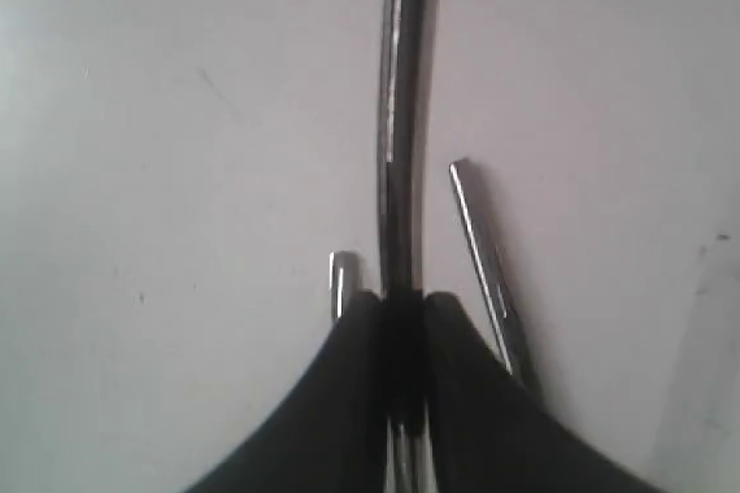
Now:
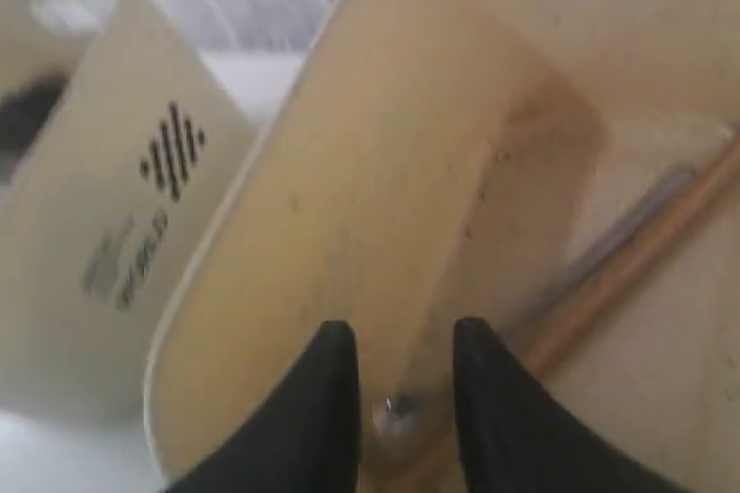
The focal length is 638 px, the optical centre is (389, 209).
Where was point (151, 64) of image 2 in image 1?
out of view
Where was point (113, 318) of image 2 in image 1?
out of view
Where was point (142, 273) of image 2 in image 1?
out of view
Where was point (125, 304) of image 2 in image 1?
out of view
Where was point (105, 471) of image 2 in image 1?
out of view
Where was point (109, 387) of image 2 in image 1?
out of view
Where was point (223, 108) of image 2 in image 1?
out of view
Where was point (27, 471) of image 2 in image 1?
out of view
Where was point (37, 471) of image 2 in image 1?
out of view
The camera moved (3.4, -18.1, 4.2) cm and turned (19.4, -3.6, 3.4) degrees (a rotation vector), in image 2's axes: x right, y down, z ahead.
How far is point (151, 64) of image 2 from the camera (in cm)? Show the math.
Match in image 1: out of view, so can't triangulate
Depth by eye ≈ 32.7 cm
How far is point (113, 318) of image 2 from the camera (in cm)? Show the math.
Match in image 1: out of view, so can't triangulate
Depth by eye ≈ 33.5 cm
